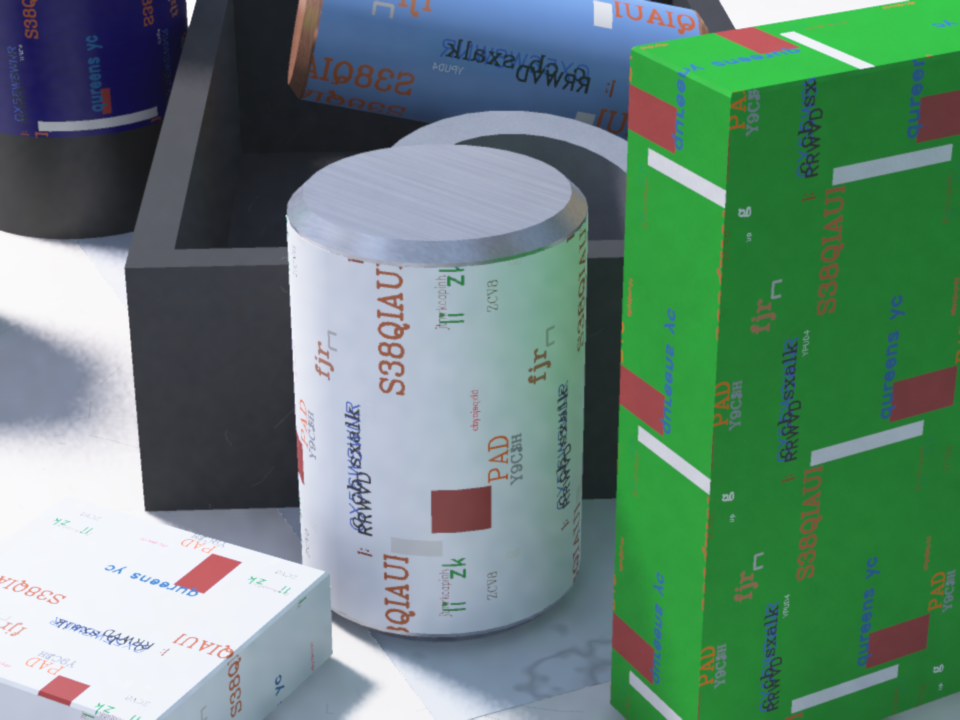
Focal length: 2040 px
Input: Verify: the surface at (226, 120) has smaller depth from the camera than the surface at (337, 565).
Output: no
Input: From where this photo was taken, how far away is the can at (440, 386)? I need it in centimetres. Number only.
Output: 48.3
Input: In this picture, how far from the camera is the surface at (852, 337)? I need it in centimetres. Number only.
Output: 43.4
Input: Depth estimate for the surface at (226, 225), please. I need it in centimetres. Number only.
Output: 74.7
